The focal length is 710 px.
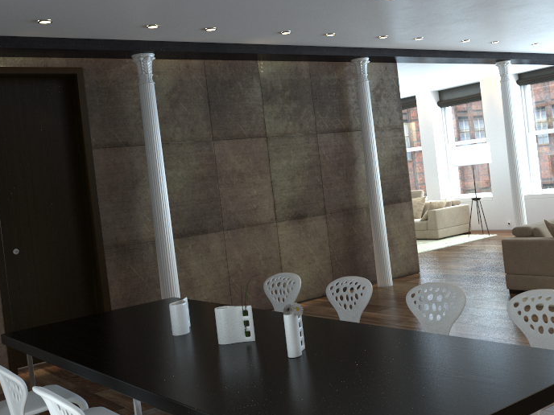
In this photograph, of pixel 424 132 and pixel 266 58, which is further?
pixel 424 132

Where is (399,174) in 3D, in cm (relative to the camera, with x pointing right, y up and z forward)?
(166, 44, 958)

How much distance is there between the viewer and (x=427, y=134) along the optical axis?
15.1 metres

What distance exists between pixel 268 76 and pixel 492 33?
2.83 metres

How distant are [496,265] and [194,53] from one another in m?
5.02

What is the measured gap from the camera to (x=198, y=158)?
782 cm

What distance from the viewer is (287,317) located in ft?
10.1

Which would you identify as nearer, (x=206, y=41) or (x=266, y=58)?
(x=206, y=41)

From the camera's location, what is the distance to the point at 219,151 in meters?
7.97

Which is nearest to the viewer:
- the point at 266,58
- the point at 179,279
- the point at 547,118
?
the point at 179,279

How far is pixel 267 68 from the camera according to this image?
8388 mm

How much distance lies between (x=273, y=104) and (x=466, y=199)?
7.27m

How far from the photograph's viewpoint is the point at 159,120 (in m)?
7.57

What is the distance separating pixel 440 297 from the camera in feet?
25.7

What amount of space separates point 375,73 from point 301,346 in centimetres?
675

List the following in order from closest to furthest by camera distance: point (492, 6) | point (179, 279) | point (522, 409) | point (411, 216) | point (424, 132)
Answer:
point (522, 409) < point (492, 6) < point (179, 279) < point (411, 216) < point (424, 132)

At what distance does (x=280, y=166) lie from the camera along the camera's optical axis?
27.7 feet

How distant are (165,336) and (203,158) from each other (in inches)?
163

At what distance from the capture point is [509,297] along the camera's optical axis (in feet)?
24.1

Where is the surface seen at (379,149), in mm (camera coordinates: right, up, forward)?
(1361, 774, 9386)

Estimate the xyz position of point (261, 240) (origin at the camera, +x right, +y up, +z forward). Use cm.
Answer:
(-18, -38, 826)

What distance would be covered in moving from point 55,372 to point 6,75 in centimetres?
277

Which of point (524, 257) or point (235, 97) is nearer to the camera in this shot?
point (524, 257)
